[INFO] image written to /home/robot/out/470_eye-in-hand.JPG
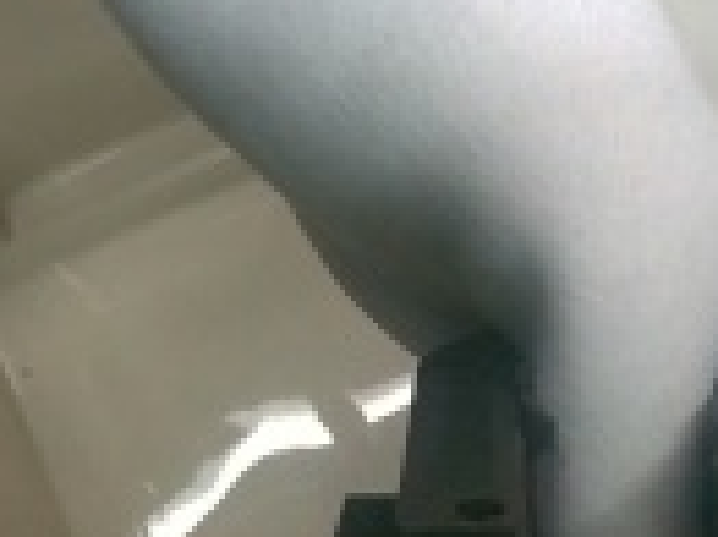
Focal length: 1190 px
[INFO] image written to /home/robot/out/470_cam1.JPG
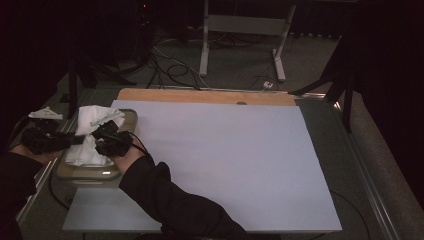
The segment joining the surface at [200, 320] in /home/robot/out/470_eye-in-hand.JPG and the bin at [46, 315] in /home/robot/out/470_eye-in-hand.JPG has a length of 36 millimetres.
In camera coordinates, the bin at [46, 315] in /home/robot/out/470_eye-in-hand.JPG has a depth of 291 millimetres.
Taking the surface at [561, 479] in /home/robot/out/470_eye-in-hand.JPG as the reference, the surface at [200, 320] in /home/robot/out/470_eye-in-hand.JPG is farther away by 205 millimetres.
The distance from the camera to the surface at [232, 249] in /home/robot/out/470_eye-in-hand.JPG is 295 millimetres.
